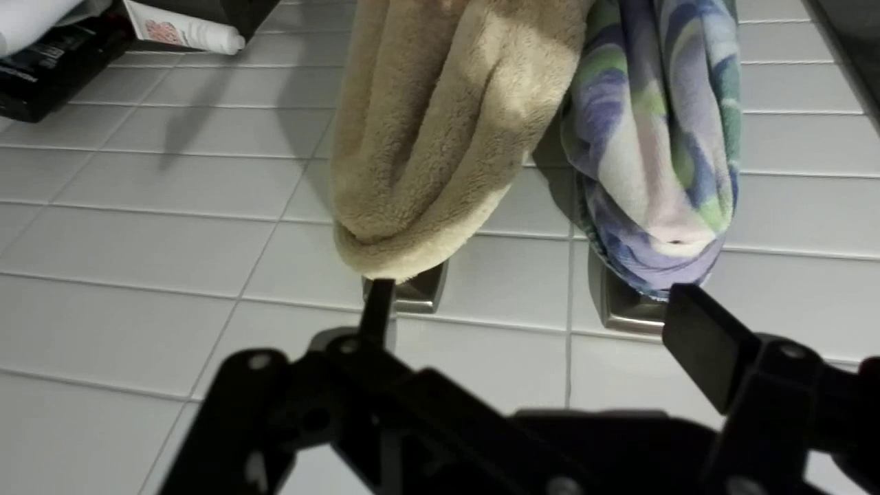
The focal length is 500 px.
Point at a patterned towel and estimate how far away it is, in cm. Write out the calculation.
Position in the image: (659, 124)
Edge pixels: (564, 149), (739, 149)
Apparent span = 739 - 564 = 175 px
Physical span ≈ 10.0 cm
Depth = focal length · physical span / apparent span = 500 · 10.0 / 175 = 28.6 cm
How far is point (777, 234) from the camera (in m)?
0.338
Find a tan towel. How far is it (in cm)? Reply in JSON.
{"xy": [440, 124], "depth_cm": 27.7}
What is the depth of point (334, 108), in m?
0.488
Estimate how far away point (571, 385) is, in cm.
29.0
